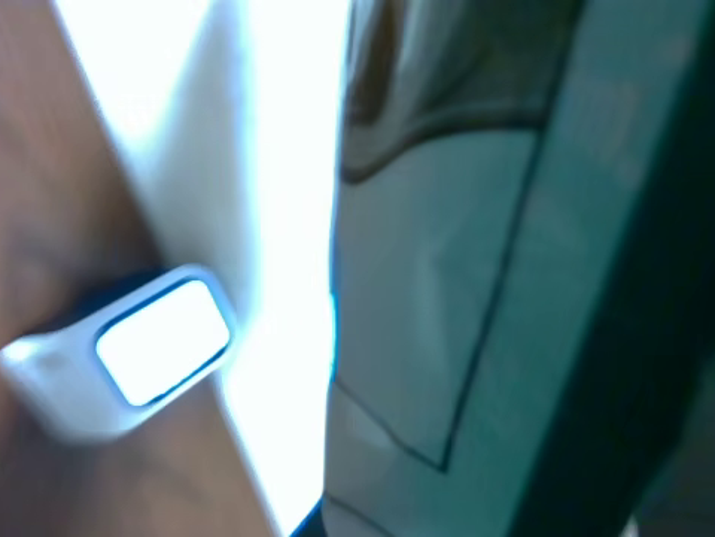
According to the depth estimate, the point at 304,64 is 31.6 centimetres from the camera.
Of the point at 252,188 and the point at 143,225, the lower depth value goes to the point at 252,188.
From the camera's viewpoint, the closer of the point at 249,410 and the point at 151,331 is the point at 151,331.
